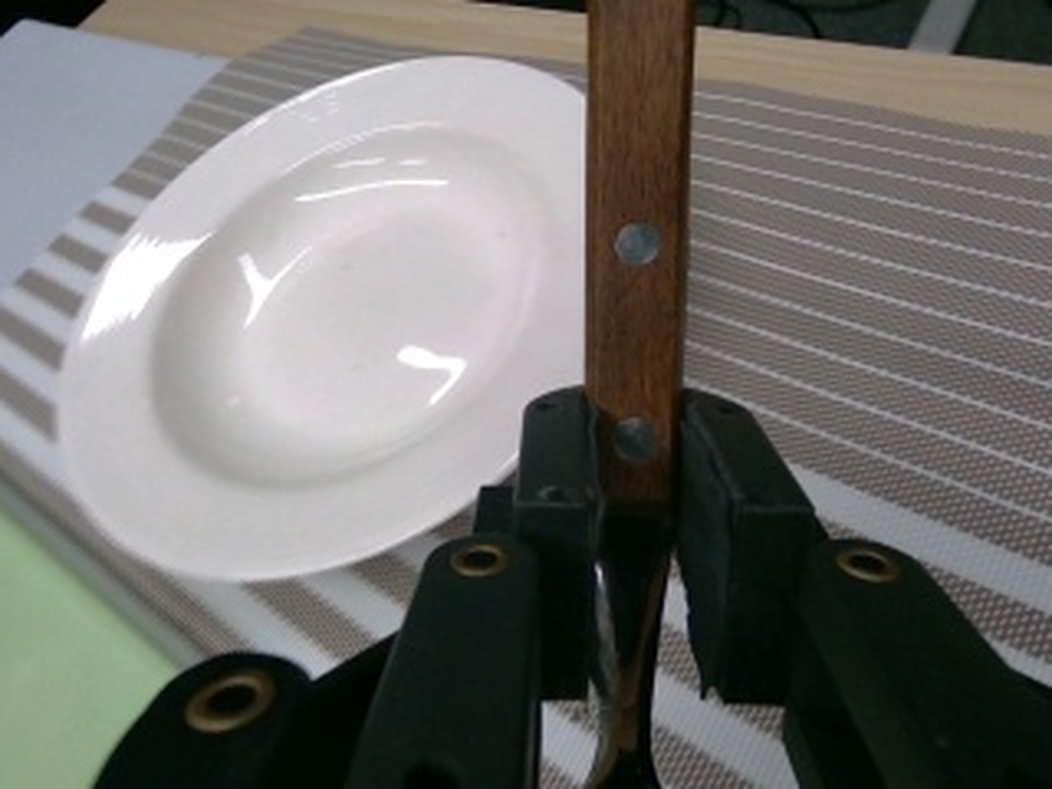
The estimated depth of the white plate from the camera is 26.9cm.
